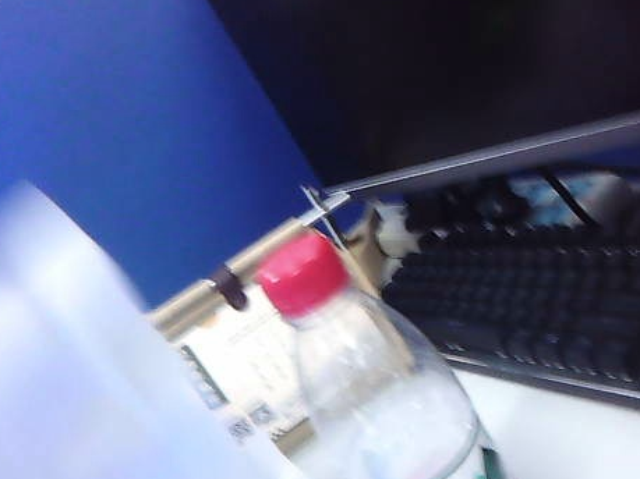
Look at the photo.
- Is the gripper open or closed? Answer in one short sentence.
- It can't be told from this photo, because no gripper jaws can be clearly made out.
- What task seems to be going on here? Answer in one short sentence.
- The camera seems to be moving near a clear bottle on a desk, perhaps to pick it up, but the task isn't certain.
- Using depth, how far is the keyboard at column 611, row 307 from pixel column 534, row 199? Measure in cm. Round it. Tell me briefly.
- My estimate is 20 centimeters.
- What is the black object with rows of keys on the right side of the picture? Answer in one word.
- Keyboard
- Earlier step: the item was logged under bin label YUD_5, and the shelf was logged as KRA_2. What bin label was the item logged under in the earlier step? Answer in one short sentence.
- The item was logged under bin label YUD_5.
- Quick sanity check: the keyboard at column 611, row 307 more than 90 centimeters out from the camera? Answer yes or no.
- no
